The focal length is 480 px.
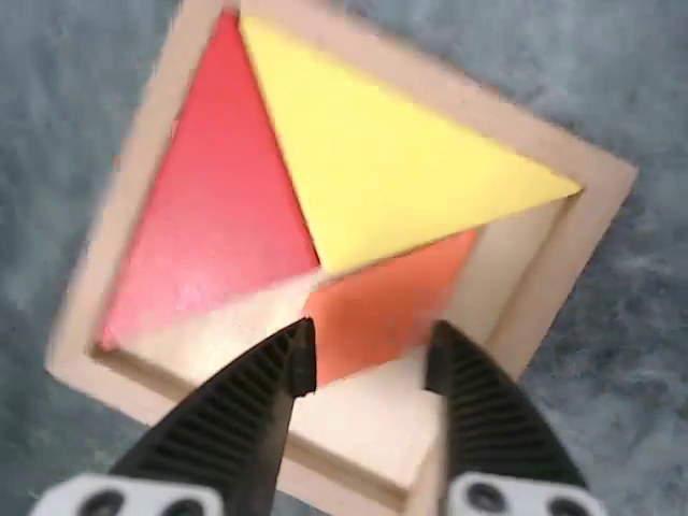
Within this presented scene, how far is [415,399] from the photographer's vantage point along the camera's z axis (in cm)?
14.2

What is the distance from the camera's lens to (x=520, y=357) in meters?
0.131

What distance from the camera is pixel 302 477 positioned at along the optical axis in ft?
0.459

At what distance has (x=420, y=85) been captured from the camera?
0.124 metres

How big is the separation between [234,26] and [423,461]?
0.428 feet

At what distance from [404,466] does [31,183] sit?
0.453 feet

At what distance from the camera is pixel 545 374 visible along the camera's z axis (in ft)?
0.460

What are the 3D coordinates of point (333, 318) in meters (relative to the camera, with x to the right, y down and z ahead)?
(-0.006, 0.017, 0.139)

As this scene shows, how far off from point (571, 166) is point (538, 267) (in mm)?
27

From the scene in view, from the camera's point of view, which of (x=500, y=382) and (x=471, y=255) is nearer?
(x=500, y=382)

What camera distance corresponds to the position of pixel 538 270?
0.422ft

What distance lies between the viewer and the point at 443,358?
0.113 meters

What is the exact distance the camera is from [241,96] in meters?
0.128

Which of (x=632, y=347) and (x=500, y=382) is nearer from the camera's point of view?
(x=500, y=382)

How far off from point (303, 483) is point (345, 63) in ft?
0.382

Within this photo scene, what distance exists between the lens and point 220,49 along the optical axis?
12.6cm

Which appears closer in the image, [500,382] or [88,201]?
[500,382]

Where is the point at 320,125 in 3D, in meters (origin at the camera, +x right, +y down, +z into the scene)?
(-0.009, -0.035, 0.128)

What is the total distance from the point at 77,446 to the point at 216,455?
10.1cm

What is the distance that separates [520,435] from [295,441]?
0.076 meters

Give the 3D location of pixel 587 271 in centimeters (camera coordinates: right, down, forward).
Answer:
(6.5, 0.4, 13.5)
